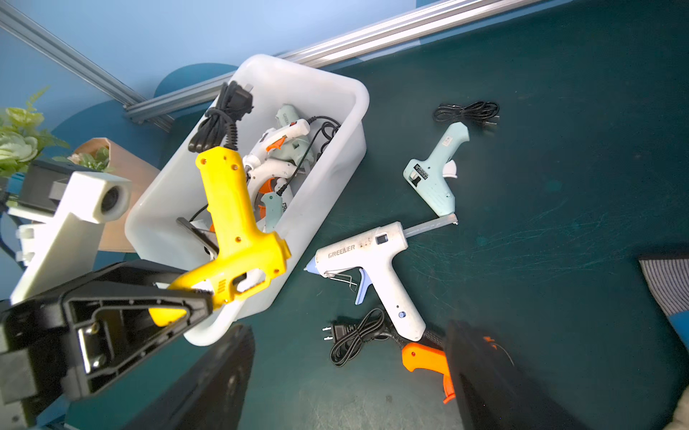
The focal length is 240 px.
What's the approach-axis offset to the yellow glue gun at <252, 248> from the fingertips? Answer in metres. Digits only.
0.108
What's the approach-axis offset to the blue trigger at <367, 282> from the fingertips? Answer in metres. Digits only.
0.210
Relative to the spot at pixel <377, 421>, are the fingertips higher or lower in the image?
higher
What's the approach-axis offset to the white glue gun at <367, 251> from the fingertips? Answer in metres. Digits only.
0.224
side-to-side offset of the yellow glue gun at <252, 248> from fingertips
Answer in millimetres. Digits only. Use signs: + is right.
-81
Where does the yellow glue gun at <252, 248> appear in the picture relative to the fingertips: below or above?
above
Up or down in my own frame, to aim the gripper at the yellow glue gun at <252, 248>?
down
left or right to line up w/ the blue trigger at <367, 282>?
right
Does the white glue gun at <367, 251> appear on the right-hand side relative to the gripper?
yes
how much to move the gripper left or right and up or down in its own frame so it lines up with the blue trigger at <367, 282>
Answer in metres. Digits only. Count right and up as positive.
0.032, -0.171
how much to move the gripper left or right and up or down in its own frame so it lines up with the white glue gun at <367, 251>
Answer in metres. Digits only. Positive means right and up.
0.031, -0.128
